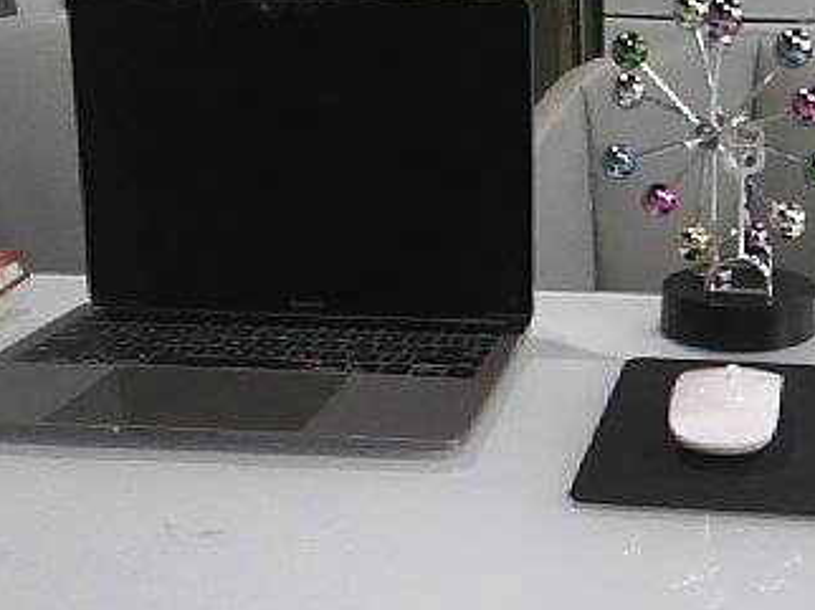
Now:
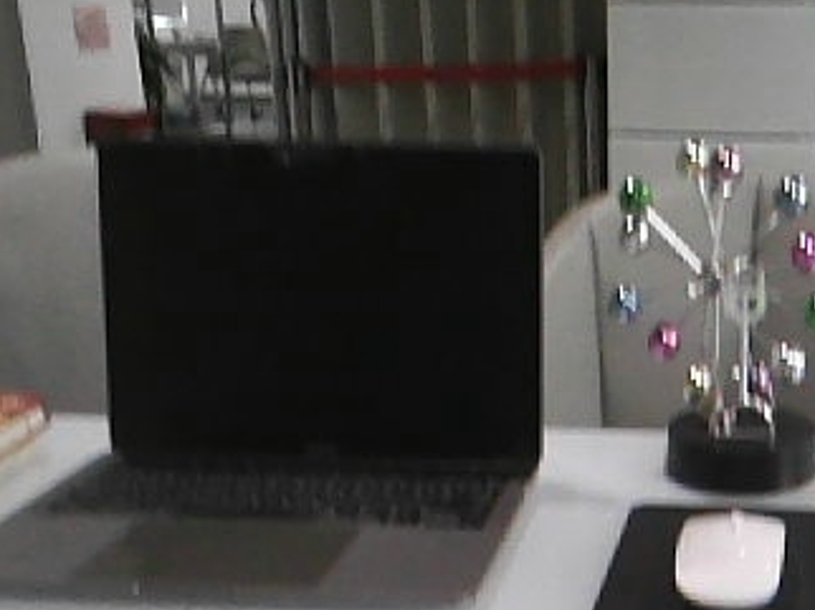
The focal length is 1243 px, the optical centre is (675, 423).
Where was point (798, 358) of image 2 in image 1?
[797, 216]
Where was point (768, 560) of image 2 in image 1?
[765, 407]
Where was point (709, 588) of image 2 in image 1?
[705, 432]
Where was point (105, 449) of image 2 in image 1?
[83, 301]
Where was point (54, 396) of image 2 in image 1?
[32, 254]
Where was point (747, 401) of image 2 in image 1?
[745, 257]
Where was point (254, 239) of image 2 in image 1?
[232, 81]
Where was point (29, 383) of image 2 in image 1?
[6, 242]
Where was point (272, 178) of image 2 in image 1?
[249, 16]
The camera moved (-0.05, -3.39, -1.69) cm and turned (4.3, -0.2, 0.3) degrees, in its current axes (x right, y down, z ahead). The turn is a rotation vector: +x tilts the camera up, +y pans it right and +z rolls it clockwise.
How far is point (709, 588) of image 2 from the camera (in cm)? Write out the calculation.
In image 1: (705, 432)
Lens distortion: small
Without the rotation = (705, 432) rotated by (-4.3, 0.2, -0.3) degrees = (710, 525)
Parallax in y = 525 − 588 = -63 px
Pixels from centre = 525 − 423 = 102 px
Depth = (focal length × move down − pixels from centre × move ahead) / parallax = (1243 × (-3.39) − 102 × (-1.69)) / (-63) = (-4213.77 − (-172.38)) / (-63) = -4041.39 / (-63) = 64.1 cm
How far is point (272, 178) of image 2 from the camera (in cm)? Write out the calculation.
In image 1: (249, 16)
Lens distortion: small
Without the rotation = (249, 16) rotated by (-4.3, 0.2, -0.3) degrees = (261, 120)
Parallax in y = 120 − 178 = -58 px
Pixels from centre = 120 − 423 = -303 px
Depth = (focal length × move down − pixels from centre × move ahead) / parallax = (1243 × (-3.39) − (-303) × (-1.69)) / (-58) = (-4213.77 − 512.07) / (-58) = -4725.84 / (-58) = 81.5 cm
